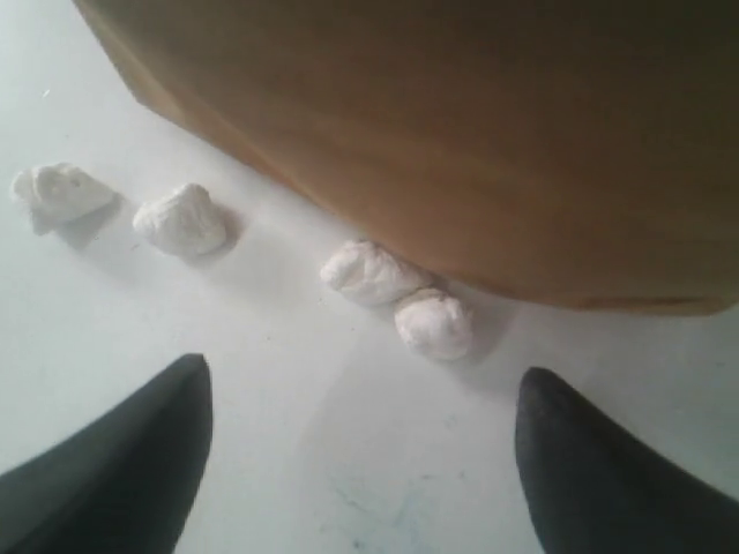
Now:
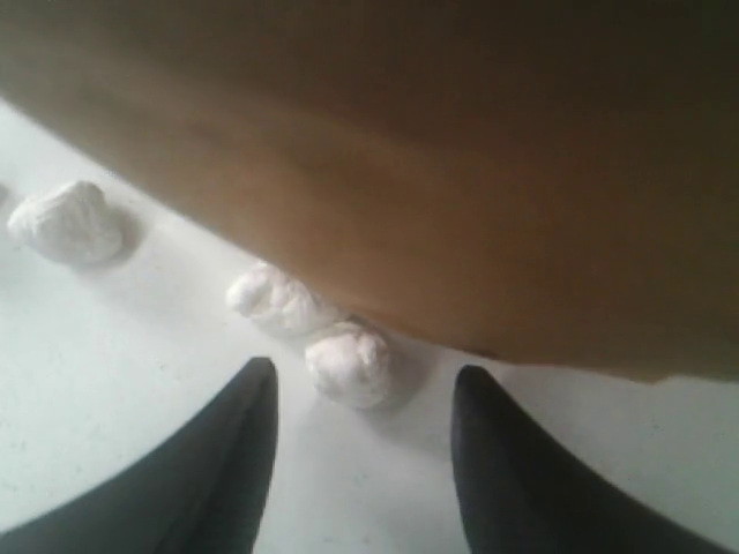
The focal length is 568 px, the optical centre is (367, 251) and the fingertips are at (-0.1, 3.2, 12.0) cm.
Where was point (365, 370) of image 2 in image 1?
[454, 325]
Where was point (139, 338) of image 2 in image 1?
[246, 315]
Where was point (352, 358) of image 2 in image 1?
[442, 315]
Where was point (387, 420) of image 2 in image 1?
[472, 368]
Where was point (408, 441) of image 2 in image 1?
[492, 386]
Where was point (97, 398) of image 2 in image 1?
[215, 368]
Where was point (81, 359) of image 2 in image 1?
[198, 335]
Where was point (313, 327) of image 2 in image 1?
[400, 294]
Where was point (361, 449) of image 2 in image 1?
[452, 395]
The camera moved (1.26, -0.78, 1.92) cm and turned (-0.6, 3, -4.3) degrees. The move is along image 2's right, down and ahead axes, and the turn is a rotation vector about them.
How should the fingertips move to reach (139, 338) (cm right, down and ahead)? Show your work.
In image 1: (246, 315)
Lens distortion: small
Corrected for the turn = (246, 315) rotated by (0.6, -3, 4.3) degrees = (210, 299)
Parallax in x = 210 − 139 = 71 px
Pixels from centre = 210 − 367 = -157 px
Depth = (focal length × move right − pixels from centre × move ahead) / parallax = (568 × 1.26 − (-157) × 1.92) / 71 = (715.68 − (-301.44)) / 71 = 1017.12 / 71 = 14.3 cm
Right of the camera = (x − centre x) × depth / focal length = (139 − 367) × 14.3 / 568 = -5.7 cm
Down from the camera = (y − centre y) × depth / focal length = (338 − 251) × 14.3 / 568 = 2.2 cm
From the fingertips = (right, down, depth) − fingertips = (-5.7, 2.2, 14.3) − (-0.1, 3.2, 12.0) = (-5.6, -1.0, 2.3) cm
If I closed now, would that point be between the fingertips? no
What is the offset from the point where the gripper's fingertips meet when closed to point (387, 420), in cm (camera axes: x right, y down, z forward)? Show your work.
In image 1: (472, 368)
Lens distortion: small
Corrected for the turn = (472, 368) rotated by (0.6, -3, 4.3) degrees = (433, 367)
Parallax in y = 367 − 420 = -53 px
Pixels from centre = 367 − 251 = 116 px
Depth = (focal length × move down − pixels from centre × move ahead) / parallax = (568 × (-0.78) − 116 × 1.92) / (-53) = (-443.04 − 222.72) / (-53) = -665.76 / (-53) = 12.6 cm
Right of the camera = (x − centre x) × depth / focal length = (387 − 367) × 12.6 / 568 = 0.4 cm
Down from the camera = (y − centre y) × depth / focal length = (420 − 251) × 12.6 / 568 = 3.7 cm
From the fingertips = (right, down, depth) − fingertips = (0.4, 3.7, 12.6) − (-0.1, 3.2, 12.0) = (0.5, 0.5, 0.6) cm
If I closed now, would that point be between the fingertips? yes
